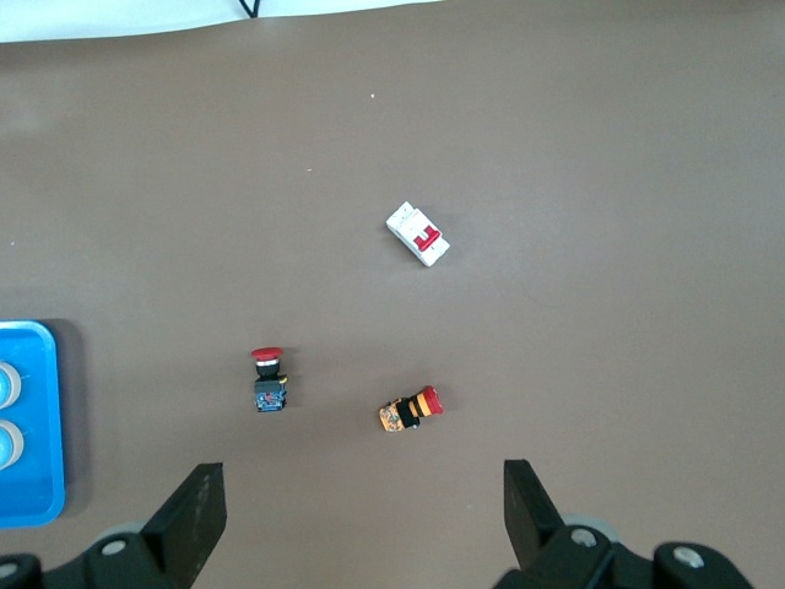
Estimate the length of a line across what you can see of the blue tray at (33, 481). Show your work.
Real size ≈ 25.6 cm
Edges: (32, 322), (32, 524)
Apparent size = 524 - 322 = 202 px
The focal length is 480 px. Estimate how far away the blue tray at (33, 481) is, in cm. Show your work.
Distance = focal length × real size / apparent size = 480 × 25.6 / 202 = 60.8 cm
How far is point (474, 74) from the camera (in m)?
0.62
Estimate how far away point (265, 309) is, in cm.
62.5
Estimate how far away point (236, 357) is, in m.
0.63
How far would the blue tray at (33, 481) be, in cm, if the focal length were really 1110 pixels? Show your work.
Distance = focal length × real size / apparent size = 1110 × 25.6 / 202 = 140.7 cm
